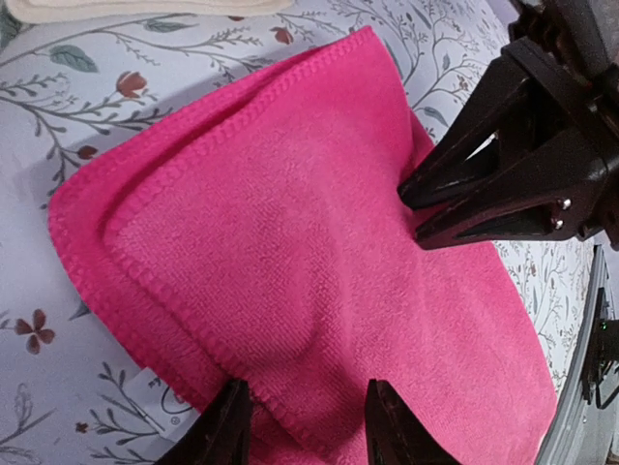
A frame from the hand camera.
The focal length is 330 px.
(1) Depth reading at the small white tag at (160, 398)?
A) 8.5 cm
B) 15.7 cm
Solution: A
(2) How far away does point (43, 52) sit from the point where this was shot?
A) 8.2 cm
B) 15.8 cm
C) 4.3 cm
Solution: A
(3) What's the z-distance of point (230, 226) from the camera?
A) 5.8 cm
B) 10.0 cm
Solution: B
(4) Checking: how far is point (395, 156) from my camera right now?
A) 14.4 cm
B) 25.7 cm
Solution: A
